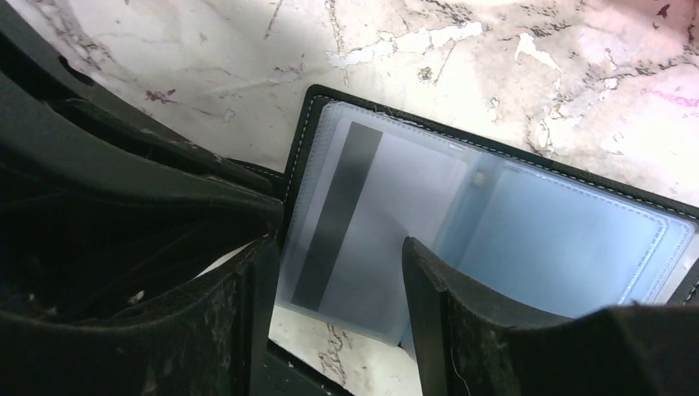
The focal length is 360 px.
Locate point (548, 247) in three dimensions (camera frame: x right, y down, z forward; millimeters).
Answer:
(80, 19, 143)

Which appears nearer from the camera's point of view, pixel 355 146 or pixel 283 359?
pixel 355 146

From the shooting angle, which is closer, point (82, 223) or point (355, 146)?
point (82, 223)

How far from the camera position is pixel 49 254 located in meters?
0.08

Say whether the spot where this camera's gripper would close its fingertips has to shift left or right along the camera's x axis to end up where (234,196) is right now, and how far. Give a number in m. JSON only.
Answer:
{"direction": "left", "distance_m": 0.033}

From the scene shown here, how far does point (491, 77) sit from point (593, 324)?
0.12 meters

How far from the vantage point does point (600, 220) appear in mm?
140

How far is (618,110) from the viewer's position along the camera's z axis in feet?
0.44

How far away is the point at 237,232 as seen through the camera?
0.13 meters

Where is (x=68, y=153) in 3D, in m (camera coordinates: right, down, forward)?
(-0.053, -0.009, 0.066)

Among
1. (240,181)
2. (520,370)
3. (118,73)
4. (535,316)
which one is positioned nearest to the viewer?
(520,370)

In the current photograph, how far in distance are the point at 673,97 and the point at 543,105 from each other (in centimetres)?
4.5

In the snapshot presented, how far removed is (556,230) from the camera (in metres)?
0.14

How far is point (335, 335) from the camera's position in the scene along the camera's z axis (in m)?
0.18

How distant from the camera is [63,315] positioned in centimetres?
8.7

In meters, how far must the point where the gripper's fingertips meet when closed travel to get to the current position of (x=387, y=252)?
0.02

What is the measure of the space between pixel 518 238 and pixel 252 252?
105 millimetres

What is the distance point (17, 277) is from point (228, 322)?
4.2 centimetres

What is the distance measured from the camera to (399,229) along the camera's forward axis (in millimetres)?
154

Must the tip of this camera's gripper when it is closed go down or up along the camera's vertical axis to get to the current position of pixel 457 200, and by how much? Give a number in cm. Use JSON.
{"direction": "up", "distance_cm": 1.8}

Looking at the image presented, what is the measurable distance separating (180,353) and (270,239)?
7.8 cm

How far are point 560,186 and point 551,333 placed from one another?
11.9 cm

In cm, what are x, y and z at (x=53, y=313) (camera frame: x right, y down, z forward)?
(-7.0, 2.7, 8.4)

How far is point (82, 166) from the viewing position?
0.225 ft

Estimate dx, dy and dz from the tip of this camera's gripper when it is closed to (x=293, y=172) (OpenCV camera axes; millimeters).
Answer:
(-20, -31, 6)

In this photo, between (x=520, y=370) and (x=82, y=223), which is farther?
(x=82, y=223)

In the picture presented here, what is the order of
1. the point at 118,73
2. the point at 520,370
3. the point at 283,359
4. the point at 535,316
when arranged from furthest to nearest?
1. the point at 283,359
2. the point at 118,73
3. the point at 535,316
4. the point at 520,370
